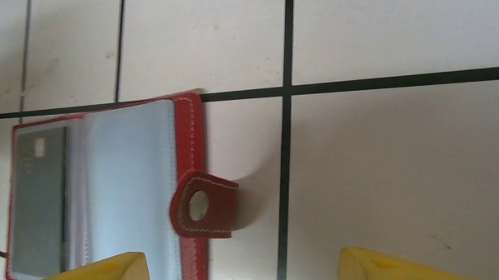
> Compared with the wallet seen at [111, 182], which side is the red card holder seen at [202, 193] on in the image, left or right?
right
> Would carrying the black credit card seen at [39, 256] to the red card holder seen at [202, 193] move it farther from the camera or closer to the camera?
closer
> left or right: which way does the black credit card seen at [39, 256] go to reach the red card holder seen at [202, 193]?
right
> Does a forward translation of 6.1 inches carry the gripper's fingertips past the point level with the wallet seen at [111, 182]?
Yes.
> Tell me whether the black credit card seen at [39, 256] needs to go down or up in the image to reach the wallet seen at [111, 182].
up
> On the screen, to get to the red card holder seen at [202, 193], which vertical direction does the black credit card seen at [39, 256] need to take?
up
